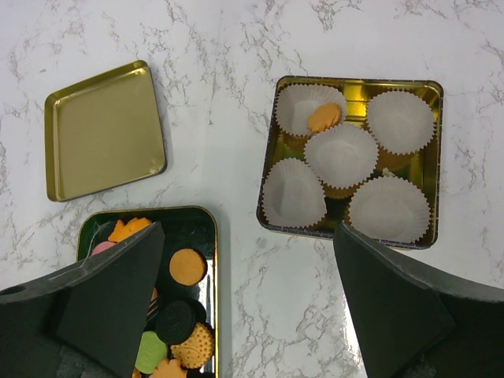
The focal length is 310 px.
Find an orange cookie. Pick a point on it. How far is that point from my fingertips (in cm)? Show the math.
Where the fingertips would meet: pixel (246, 232), depth ≈ 14.9 cm
Orange cookie: pixel (194, 352), depth ≈ 33.1 cm
Forward = object depth − fingertip depth = 33.1 − 14.9 = 18.2 cm
Right of the fingertips ≈ -5.8 cm
Down from the fingertips ≈ 15.6 cm
Total distance = √(forward² + right² + down²) = √(18.2² + (-5.8)² + 15.6²) = 24.7 cm
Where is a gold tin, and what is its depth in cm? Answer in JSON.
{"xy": [104, 137], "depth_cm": 43.7}
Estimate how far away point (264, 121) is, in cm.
39.4
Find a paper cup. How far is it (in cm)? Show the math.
Position in the image: (293, 193)
Edges: (294, 159), (294, 227)
Size in pixels = 227 − 159 = 68 px
Actual size ≈ 7.5 cm
Depth = focal length × actual size / size in pixels = 310 × 7.5 / 68 = 34.2 cm
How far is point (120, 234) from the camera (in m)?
0.380
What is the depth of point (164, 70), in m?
0.444
